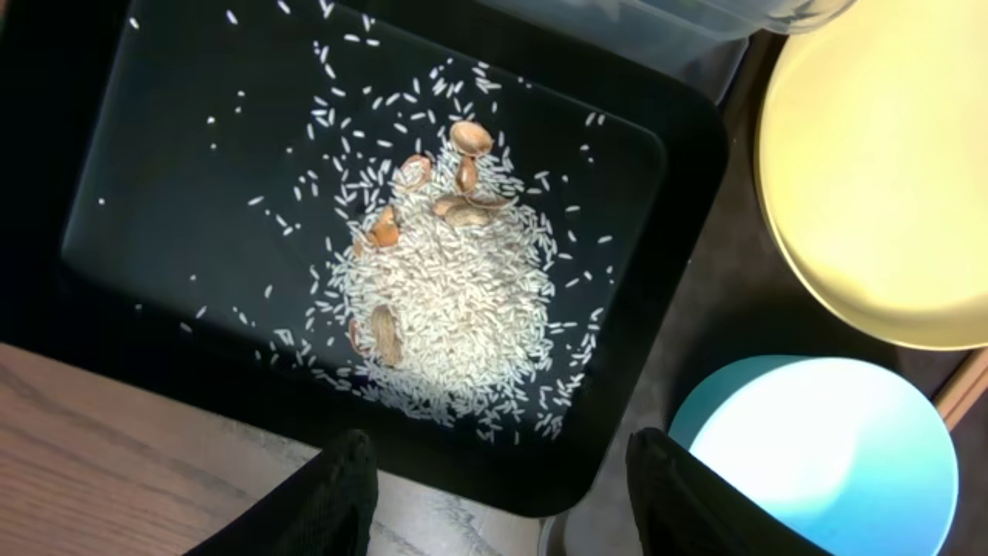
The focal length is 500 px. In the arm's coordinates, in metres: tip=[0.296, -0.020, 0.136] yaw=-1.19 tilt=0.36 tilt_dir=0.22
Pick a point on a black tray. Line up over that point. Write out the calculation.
Black tray: at (70, 317)
Going straight down, the gripper lands at: (477, 322)
Offset right in the picture ≈ -0.182 m
Offset up in the picture ≈ 0.002 m
Picture right, in the arm's axes = (cos(yaw), sin(yaw)) = (cos(-1.19), sin(-1.19)) = (0.372, -0.928)
Picture up, in the arm's axes = (-sin(yaw), cos(yaw)) = (0.928, 0.372)
Move = offset right × picture right + offset up × picture up = -0.182 × (0.372, -0.928) + 0.002 × (0.928, 0.372) = (-0.066, 0.170) m
Target = tip + move = (0.296, -0.020) + (-0.066, 0.170) = (0.230, 0.150) m
Distance to move = √((-0.066)² + 0.170²) = 0.182 m
Lined up before moving (within 0.02 m)? 0.182 ≥ 0.02, so no
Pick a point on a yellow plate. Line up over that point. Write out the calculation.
Yellow plate: at (872, 133)
Going straight down, the gripper lands at: (477, 322)
Offset right in the picture ≈ 0.186 m
Offset up in the picture ≈ 0.090 m
Picture right, in the arm's axes = (cos(yaw), sin(yaw)) = (cos(-1.19), sin(-1.19)) = (0.372, -0.928)
Picture up, in the arm's axes = (-sin(yaw), cos(yaw)) = (0.928, 0.372)
Move = offset right × picture right + offset up × picture up = 0.186 × (0.372, -0.928) + 0.090 × (0.928, 0.372) = (0.153, -0.139) m
Target = tip + move = (0.296, -0.020) + (0.153, -0.139) = (0.449, -0.159) m
Distance to move = √(0.153² + (-0.139)²) = 0.207 m
Lined up before moving (within 0.02 m)? 0.207 ≥ 0.02, so no
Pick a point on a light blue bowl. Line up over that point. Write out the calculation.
Light blue bowl: at (814, 431)
Going straight down, the gripper lands at: (477, 322)
Offset right in the picture ≈ 0.169 m
Offset up in the picture ≈ -0.056 m
Picture right, in the arm's axes = (cos(yaw), sin(yaw)) = (cos(-1.19), sin(-1.19)) = (0.372, -0.928)
Picture up, in the arm's axes = (-sin(yaw), cos(yaw)) = (0.928, 0.372)
Move = offset right × picture right + offset up × picture up = 0.169 × (0.372, -0.928) + (-0.056) × (0.928, 0.372) = (0.011, -0.178) m
Target = tip + move = (0.296, -0.020) + (0.011, -0.178) = (0.307, -0.198) m
Distance to move = √(0.011² + (-0.178)²) = 0.178 m
Lined up before moving (within 0.02 m)? 0.178 ≥ 0.02, so no
